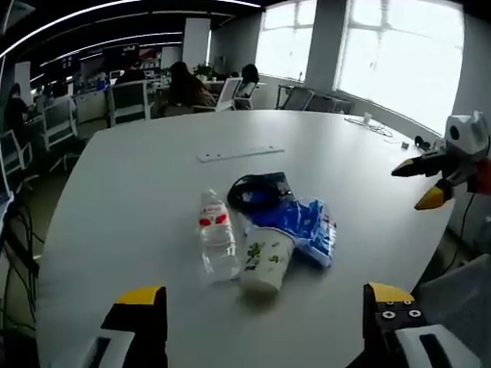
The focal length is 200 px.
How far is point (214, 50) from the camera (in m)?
5.179
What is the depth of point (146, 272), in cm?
26.3
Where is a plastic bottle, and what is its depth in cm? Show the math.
Pixel: (214, 230)
Endpoints: (198, 238), (233, 232)
Apparent size = √((233 − 198)² + (238 − 232)²) = 36 px
Physical size ≈ 5.3 cm
Depth = focal length × physical size ÷ apparent size = 200 × 5.3 ÷ 36 = 29.4 cm
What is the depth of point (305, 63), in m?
2.943
